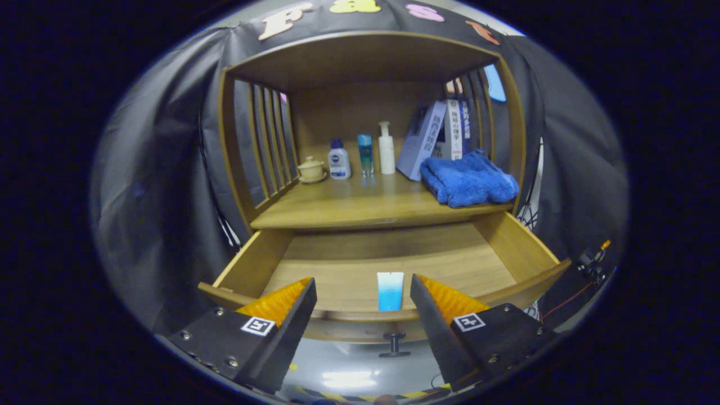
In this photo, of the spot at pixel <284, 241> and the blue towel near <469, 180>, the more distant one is the spot at pixel <284, 241>.
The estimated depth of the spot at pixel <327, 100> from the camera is 50.0cm.
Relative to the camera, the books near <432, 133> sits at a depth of 39.6cm.
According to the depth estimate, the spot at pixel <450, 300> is 9.6cm from the camera.
